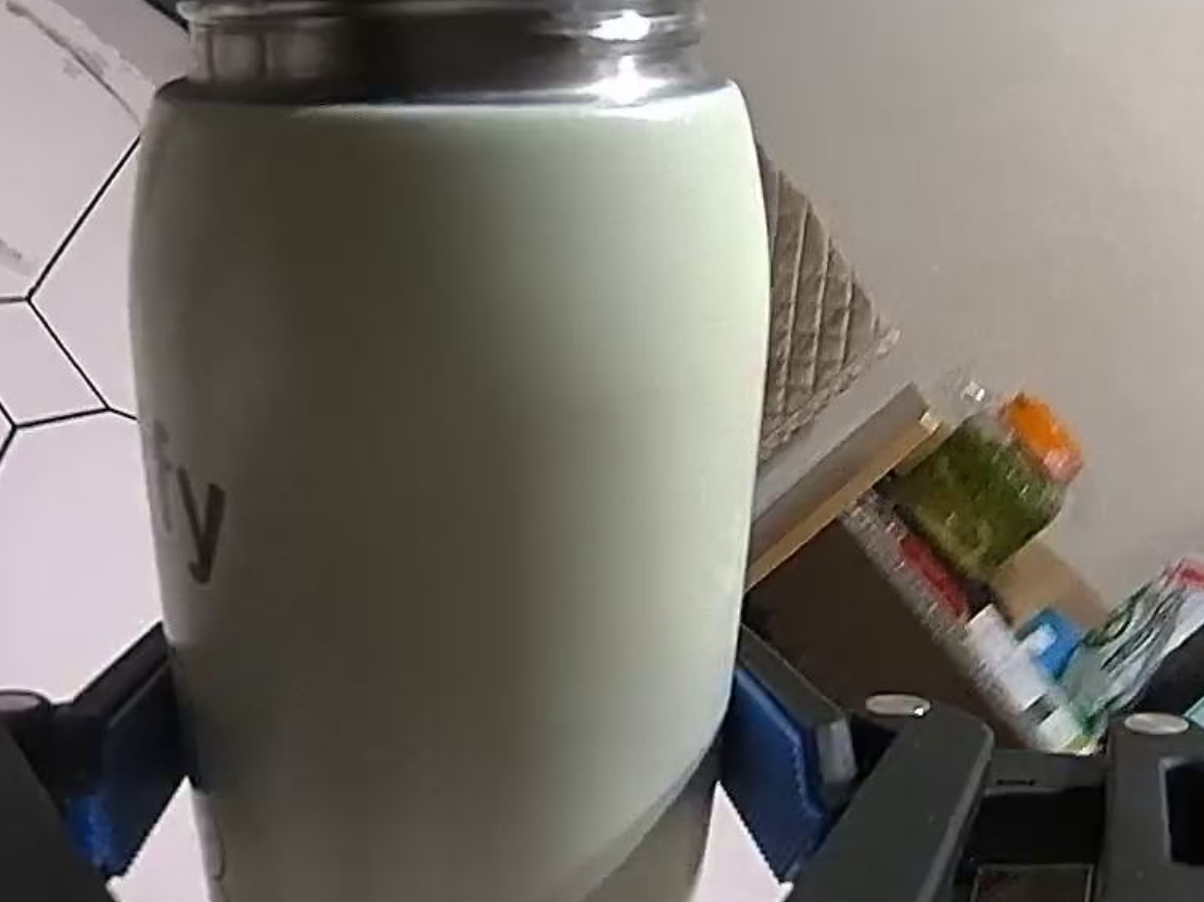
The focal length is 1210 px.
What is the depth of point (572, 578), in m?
0.09
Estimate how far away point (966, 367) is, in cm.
129.0
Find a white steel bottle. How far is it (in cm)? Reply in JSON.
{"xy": [457, 267], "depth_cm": 8.3}
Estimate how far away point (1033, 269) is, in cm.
126.2
